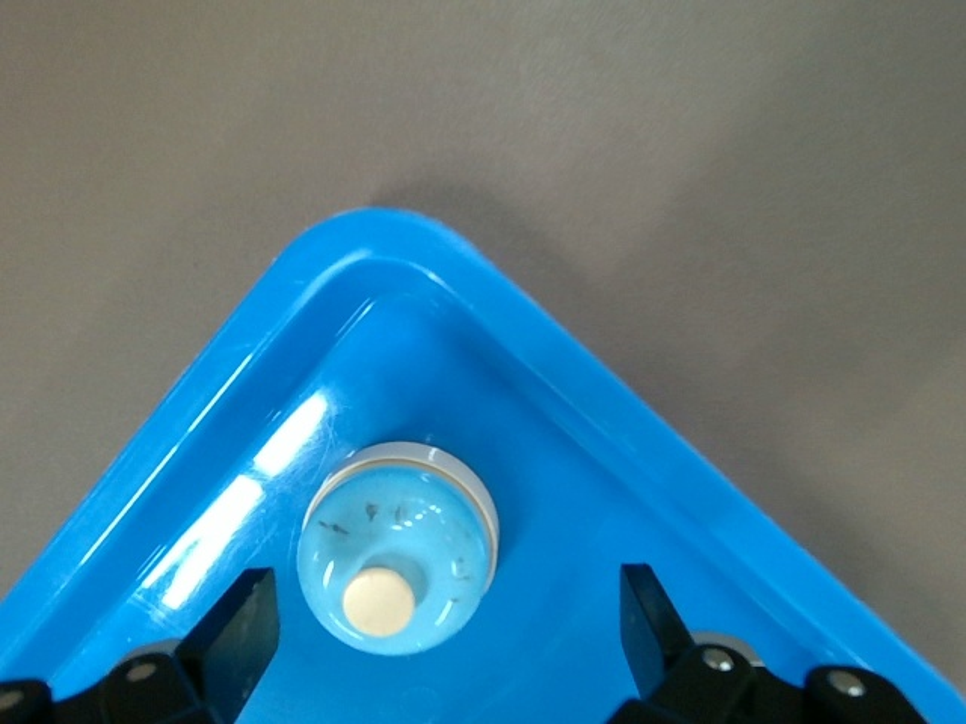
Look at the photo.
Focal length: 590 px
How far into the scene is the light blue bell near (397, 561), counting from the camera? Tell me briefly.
The estimated depth of the light blue bell near (397, 561) from the camera is 16.2 cm.

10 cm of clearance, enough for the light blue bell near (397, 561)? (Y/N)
Y

